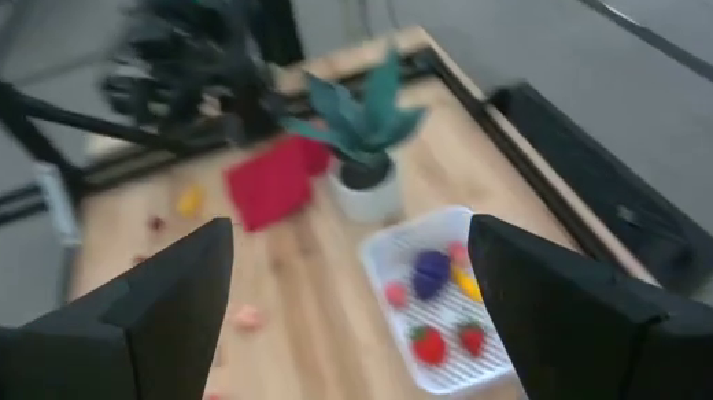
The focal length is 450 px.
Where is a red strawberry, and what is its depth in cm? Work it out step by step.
Location: (428, 344)
Opposite edges: (428, 326), (428, 363)
Apparent size = 363 − 326 = 37 px
True size ≈ 4.2 cm
Depth = focal length × true size ÷ apparent size = 450 × 4.2 ÷ 37 = 51.1 cm
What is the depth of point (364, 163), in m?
0.604
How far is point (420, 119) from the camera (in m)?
0.565
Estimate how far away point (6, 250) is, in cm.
200.2
